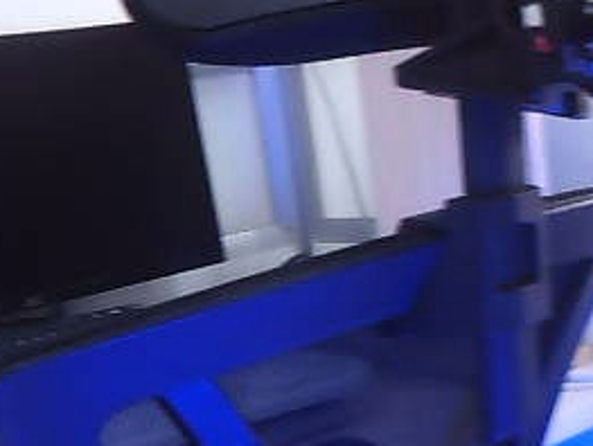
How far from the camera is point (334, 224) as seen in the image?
147.2 centimetres

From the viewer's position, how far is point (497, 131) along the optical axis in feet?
1.631

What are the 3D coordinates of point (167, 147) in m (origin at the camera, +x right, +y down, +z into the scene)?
(-0.163, -0.096, 1.294)

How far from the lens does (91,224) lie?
4.060 feet

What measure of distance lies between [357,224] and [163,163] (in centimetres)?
30.6

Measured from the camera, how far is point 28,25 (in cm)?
129.4

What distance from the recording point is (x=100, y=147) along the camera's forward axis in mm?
1243

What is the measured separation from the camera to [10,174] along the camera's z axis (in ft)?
3.872

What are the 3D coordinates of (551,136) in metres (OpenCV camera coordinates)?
(0.275, -0.094, 1.129)

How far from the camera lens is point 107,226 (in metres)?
1.249

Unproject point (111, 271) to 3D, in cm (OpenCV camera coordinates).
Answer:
(-22.9, 6.0, 125.3)

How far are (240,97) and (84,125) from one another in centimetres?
31.7

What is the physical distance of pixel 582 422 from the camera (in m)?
0.988

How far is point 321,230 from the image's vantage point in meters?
1.489
